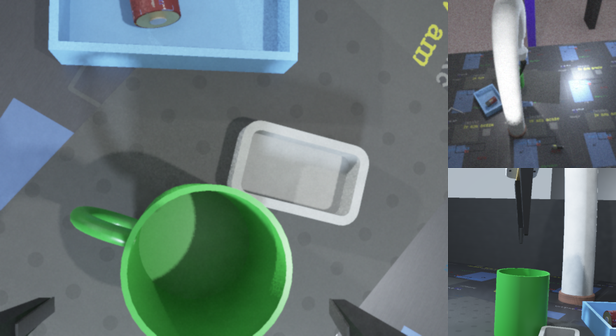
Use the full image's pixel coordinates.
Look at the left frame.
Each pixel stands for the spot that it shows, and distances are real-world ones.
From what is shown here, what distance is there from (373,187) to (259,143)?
96 mm

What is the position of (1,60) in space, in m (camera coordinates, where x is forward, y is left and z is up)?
(0.307, 0.155, 0.075)

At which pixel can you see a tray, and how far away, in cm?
(299, 172), 33.0 cm

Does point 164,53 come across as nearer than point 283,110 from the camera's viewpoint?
Yes

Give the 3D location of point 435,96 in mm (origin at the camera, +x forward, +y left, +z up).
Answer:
(350, -169, 57)

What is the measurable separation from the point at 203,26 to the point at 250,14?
0.037 meters

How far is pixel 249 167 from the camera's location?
32.5cm

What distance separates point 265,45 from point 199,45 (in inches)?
1.93

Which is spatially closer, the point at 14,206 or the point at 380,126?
the point at 14,206

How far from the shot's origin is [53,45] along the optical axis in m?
0.277

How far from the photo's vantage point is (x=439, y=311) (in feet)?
1.130

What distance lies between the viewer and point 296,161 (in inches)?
12.97

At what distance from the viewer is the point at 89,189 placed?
31.2cm

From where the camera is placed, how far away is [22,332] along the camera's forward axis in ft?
0.467

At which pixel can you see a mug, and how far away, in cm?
(198, 261), 31.6 cm

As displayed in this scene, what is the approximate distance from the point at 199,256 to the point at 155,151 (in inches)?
3.24

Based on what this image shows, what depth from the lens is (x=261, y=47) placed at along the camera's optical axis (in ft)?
1.078

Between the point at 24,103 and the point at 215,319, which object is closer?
the point at 215,319

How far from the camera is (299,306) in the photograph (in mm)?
329
